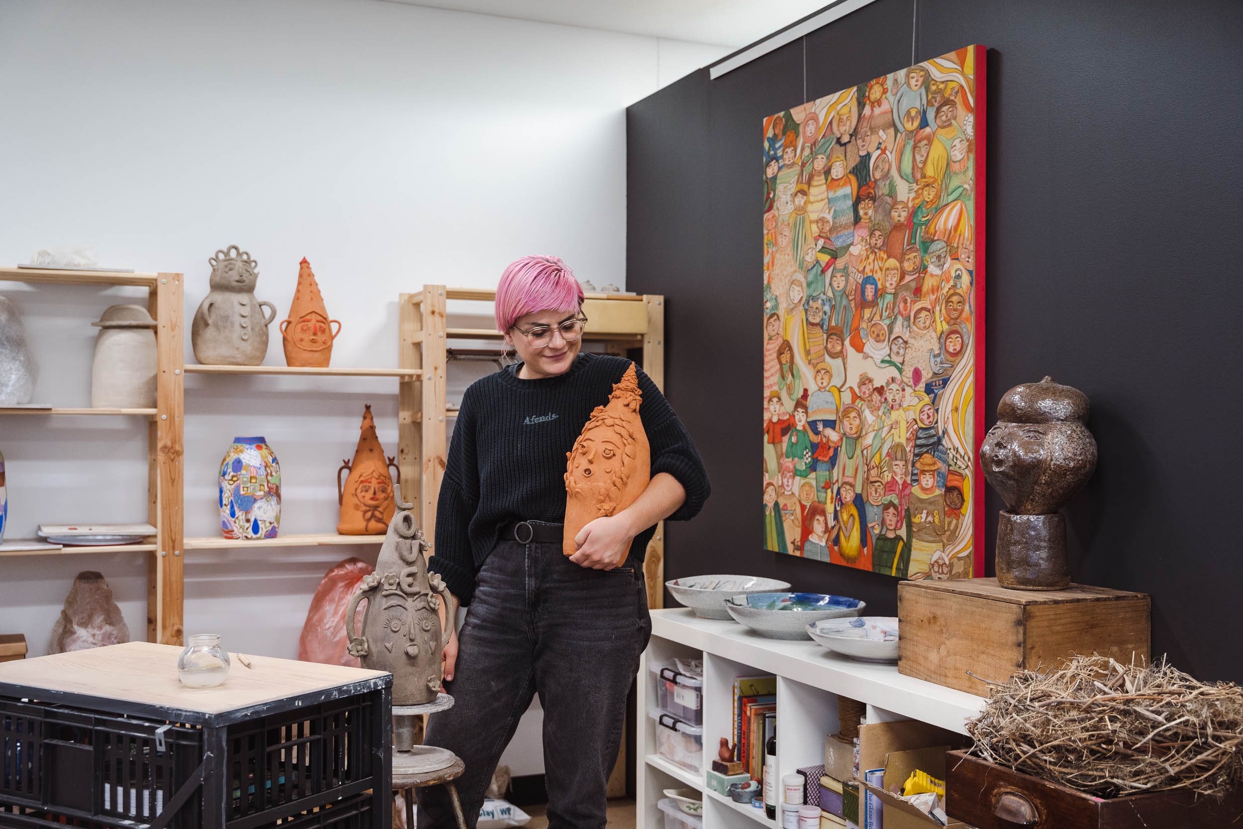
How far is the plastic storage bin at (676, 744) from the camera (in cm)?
303.1
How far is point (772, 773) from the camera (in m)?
2.590
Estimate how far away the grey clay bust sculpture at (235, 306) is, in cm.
328.3
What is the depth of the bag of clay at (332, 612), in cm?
344.1
